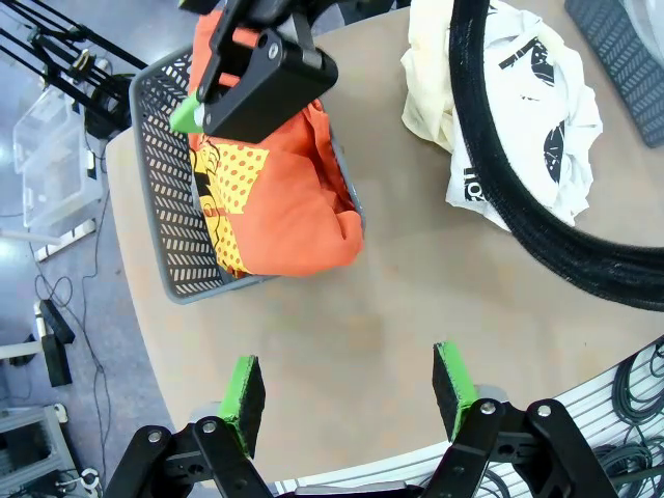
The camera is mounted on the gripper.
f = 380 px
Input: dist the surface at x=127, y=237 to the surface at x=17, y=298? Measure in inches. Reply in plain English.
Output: That's roughly 77.2 inches.
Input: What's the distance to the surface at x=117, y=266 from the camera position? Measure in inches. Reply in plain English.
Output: Somewhere near 60.1 inches.
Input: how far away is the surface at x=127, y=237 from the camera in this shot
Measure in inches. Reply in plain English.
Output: Close to 21.0 inches.
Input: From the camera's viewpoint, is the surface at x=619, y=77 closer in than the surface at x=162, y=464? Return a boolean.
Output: False
